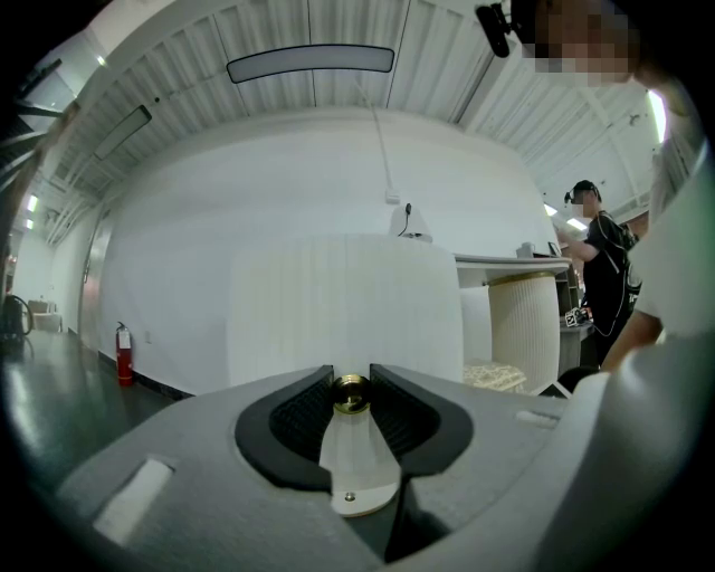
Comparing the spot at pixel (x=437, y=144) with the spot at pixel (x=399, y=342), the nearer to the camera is the spot at pixel (x=399, y=342).
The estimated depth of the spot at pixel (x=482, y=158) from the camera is 1.216 meters.
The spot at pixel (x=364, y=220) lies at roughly 0.957 meters from the camera.
